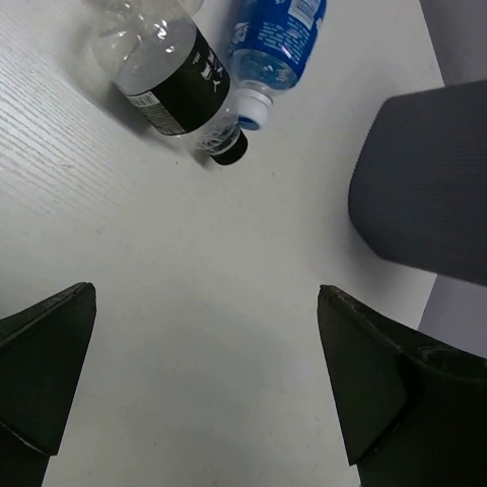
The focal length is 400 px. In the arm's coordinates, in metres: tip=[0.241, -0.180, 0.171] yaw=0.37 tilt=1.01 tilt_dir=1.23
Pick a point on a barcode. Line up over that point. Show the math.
Barcode: pixel (301, 15)
Going straight down, the gripper lands at: (40, 242)
Error right in the image ≈ 0.172 m
Error up in the image ≈ 0.159 m
Image right, in the arm's axes = (cos(yaw), sin(yaw)) = (cos(0.37), sin(0.37)) = (0.932, 0.362)
Image up, in the arm's axes = (-sin(yaw), cos(yaw)) = (-0.362, 0.932)
Move = error right · image right + error up · image up = 0.172 · (0.932, 0.362) + 0.159 · (-0.362, 0.932) = (0.103, 0.210) m
Goal = tip + move = (0.241, -0.180) + (0.103, 0.210) = (0.344, 0.030) m
Length of the move = √(0.103² + 0.210²) = 0.234 m
Lined up already (within 0.02 m)? 0.234 ≥ 0.02, so no
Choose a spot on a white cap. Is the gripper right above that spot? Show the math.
White cap: pixel (254, 106)
Going straight down, the gripper lands at: (40, 242)
Error right in the image ≈ 0.147 m
Error up in the image ≈ 0.094 m
Image right, in the arm's axes = (cos(yaw), sin(yaw)) = (cos(0.37), sin(0.37)) = (0.932, 0.362)
Image up, in the arm's axes = (-sin(yaw), cos(yaw)) = (-0.362, 0.932)
Move = error right · image right + error up · image up = 0.147 · (0.932, 0.362) + 0.094 · (-0.362, 0.932) = (0.103, 0.141) m
Goal = tip + move = (0.241, -0.180) + (0.103, 0.141) = (0.344, -0.039) m
Length of the move = √(0.103² + 0.141²) = 0.175 m
Lined up (within 0.02 m)? 0.175 ≥ 0.02, so no
